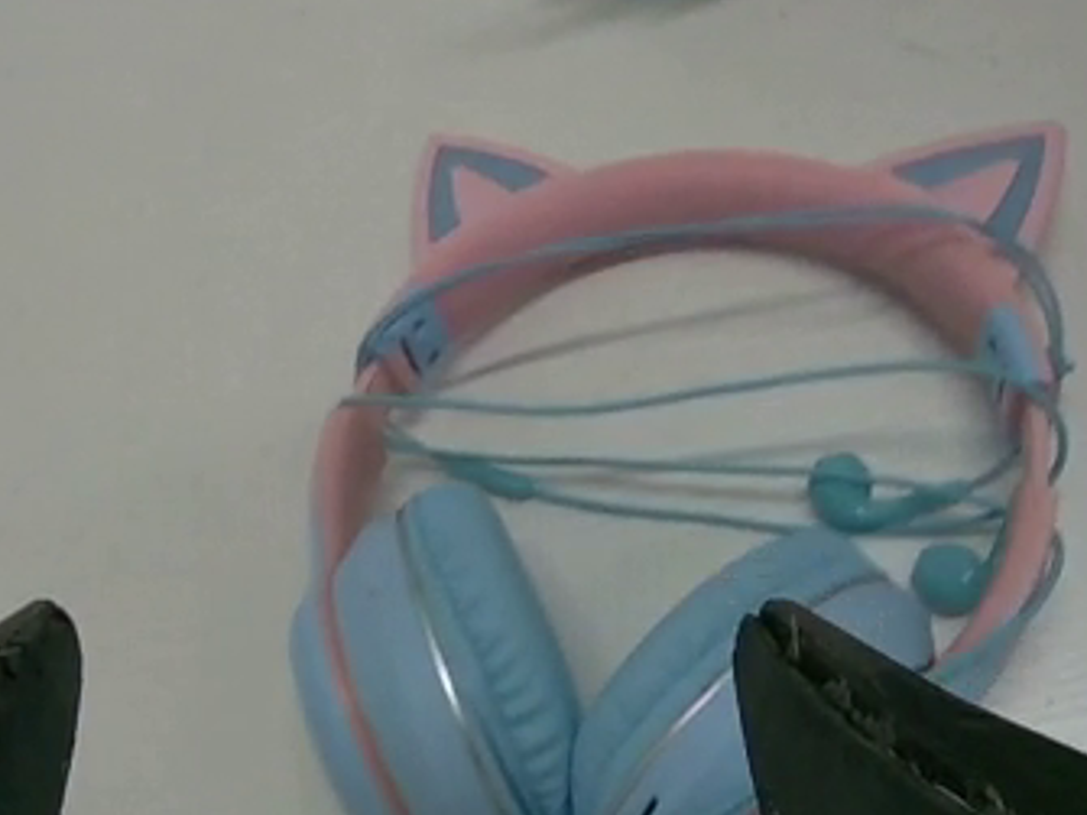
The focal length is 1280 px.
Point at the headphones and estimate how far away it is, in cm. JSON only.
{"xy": [462, 751], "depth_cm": 24.9}
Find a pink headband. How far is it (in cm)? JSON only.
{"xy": [491, 206], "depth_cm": 36.0}
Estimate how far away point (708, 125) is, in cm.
37.3
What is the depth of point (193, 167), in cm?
43.2
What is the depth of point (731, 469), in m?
0.328
